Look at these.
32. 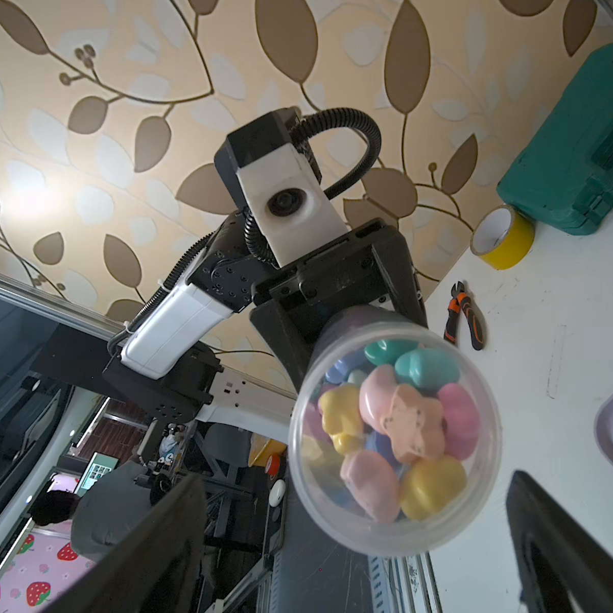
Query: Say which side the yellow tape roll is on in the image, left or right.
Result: Right.
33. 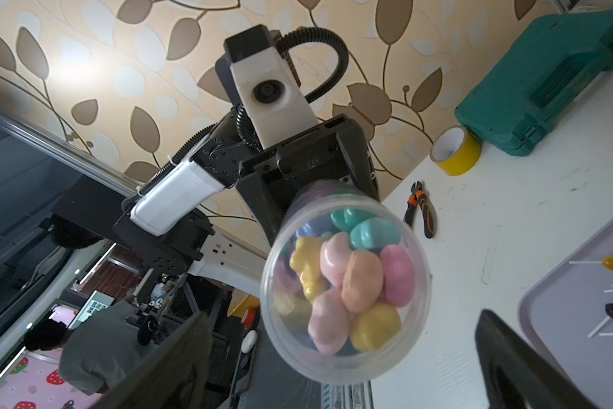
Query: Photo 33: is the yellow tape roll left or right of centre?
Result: Right.
